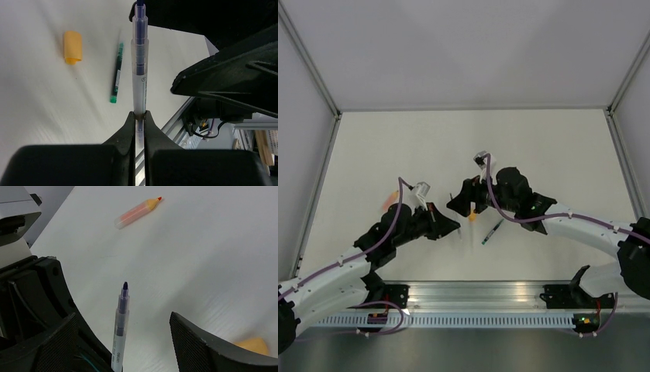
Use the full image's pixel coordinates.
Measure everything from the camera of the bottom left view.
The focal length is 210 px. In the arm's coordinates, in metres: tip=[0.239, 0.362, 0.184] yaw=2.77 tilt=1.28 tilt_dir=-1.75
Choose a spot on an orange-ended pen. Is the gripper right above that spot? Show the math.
Orange-ended pen: pixel (137, 211)
Going straight down, the gripper lands at: (127, 320)
Gap right in the image ≈ -0.068 m, after correcting for the viewing angle (in raw pixels, the point is right of the landing spot)
Gap up in the image ≈ 0.244 m
Image right, in the arm's axes = (cos(yaw), sin(yaw)) = (cos(2.77), sin(2.77)) = (-0.932, 0.363)
Image up, in the arm's axes = (-sin(yaw), cos(yaw)) = (-0.363, -0.932)
Move = gap right * image right + gap up * image up = -0.068 * (-0.932, 0.363) + 0.244 * (-0.363, -0.932) = (-0.025, -0.252) m
New position = tip + move = (0.239, 0.362) + (-0.025, -0.252) = (0.214, 0.110) m
Distance to move = sqrt((-0.025)^2 + (-0.252)^2) = 0.253 m
Lined up (within 0.02 m)? 0.253 >= 0.02, so no
